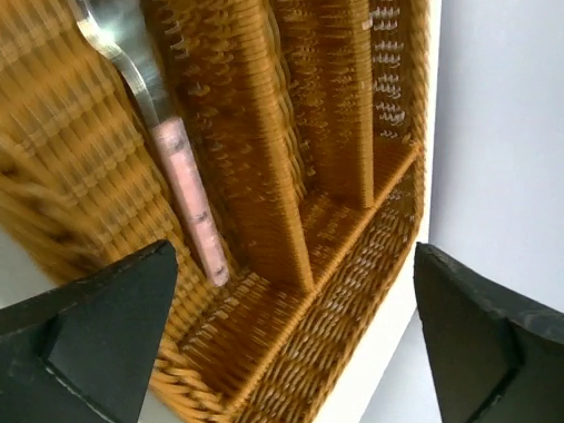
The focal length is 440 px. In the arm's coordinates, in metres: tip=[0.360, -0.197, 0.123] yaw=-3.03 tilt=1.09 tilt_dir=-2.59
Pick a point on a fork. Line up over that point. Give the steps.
Fork: at (145, 80)
Where the gripper would land: (108, 187)
Gap right in the image: about 0.022 m
Gap up in the image: about 0.044 m
Image right, in the arm's axes = (cos(yaw), sin(yaw)) = (cos(-3.03), sin(-3.03)) = (-0.994, -0.111)
Image up, in the arm's axes = (-sin(yaw), cos(yaw)) = (0.111, -0.994)
Move = gap right * image right + gap up * image up = 0.022 * (-0.994, -0.111) + 0.044 * (0.111, -0.994) = (-0.017, -0.046) m
New position = tip + move = (0.360, -0.197) + (-0.017, -0.046) = (0.343, -0.243) m
Distance to move = sqrt((-0.017)^2 + (-0.046)^2) = 0.049 m
Lined up before moving (within 0.02 m)? 0.049 >= 0.02, so no
